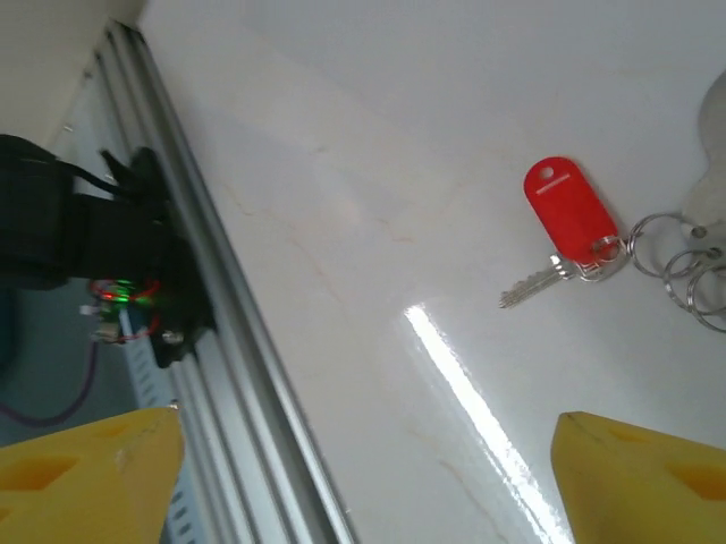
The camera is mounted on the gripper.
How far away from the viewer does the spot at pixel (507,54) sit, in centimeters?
20.4 cm.
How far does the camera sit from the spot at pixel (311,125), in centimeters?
27.8 cm.
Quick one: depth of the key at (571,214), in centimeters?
17.3 cm.
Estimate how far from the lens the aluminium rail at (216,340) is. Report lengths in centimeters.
31.1 cm.
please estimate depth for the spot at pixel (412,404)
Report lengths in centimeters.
21.1 cm.
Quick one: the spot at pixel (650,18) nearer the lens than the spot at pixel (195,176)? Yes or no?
Yes.
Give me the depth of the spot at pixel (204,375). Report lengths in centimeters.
31.5 cm.
